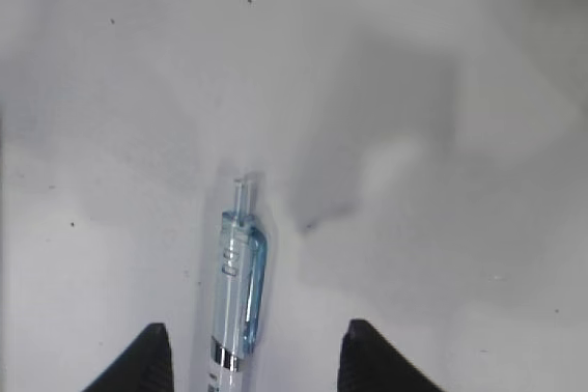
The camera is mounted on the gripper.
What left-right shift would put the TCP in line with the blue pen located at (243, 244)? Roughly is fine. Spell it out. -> two millimetres left
